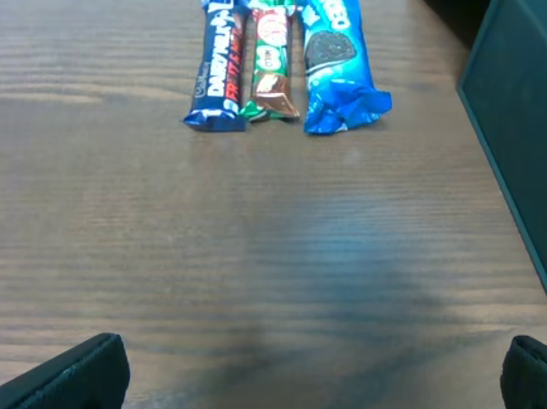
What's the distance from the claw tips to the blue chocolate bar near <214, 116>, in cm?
That's about 20.1 cm.

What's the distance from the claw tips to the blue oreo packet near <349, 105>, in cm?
That's about 19.1 cm.

